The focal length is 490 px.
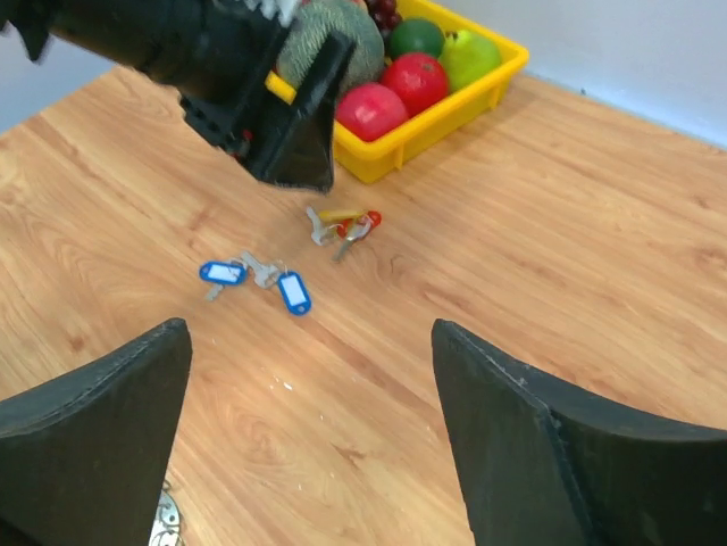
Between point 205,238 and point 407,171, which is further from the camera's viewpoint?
point 407,171

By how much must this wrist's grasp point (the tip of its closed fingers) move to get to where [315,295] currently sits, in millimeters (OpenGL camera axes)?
(-24, -3, -300)

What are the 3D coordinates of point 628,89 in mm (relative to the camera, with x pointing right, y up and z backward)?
(310, 216, -601)

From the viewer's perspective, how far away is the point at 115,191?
52.1 centimetres

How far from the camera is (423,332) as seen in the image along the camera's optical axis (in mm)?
428

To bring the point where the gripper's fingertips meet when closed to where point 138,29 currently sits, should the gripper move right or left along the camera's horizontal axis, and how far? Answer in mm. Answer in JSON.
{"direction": "left", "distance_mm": 91}

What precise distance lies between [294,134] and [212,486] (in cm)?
26.0

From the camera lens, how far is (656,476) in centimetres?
5.5

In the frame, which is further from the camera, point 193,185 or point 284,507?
point 193,185

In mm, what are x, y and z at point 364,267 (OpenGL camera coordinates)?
(-1, 5, -466)

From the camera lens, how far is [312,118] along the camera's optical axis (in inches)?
11.97

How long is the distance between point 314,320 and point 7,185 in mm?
409

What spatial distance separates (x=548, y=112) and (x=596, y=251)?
0.674 feet

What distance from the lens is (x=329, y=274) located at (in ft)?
1.514

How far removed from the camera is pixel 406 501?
1.154 feet

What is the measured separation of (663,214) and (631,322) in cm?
13.9

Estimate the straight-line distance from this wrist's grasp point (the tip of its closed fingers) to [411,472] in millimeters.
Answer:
257

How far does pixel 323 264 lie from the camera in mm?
468

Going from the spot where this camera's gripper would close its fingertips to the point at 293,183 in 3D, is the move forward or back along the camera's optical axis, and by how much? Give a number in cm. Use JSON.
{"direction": "forward", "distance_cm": 18.3}

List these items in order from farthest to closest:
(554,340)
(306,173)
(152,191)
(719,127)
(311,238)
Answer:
1. (719,127)
2. (152,191)
3. (311,238)
4. (554,340)
5. (306,173)

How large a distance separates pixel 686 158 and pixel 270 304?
1.530ft

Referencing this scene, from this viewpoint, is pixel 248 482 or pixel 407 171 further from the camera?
pixel 407 171

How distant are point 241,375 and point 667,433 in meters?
0.370

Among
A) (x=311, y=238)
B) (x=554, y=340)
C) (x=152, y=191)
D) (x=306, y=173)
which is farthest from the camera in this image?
(x=152, y=191)

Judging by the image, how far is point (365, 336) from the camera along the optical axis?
16.75 inches

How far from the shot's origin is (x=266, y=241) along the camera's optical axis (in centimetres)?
48.3

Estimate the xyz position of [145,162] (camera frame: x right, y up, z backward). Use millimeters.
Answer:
(-256, 130, -548)
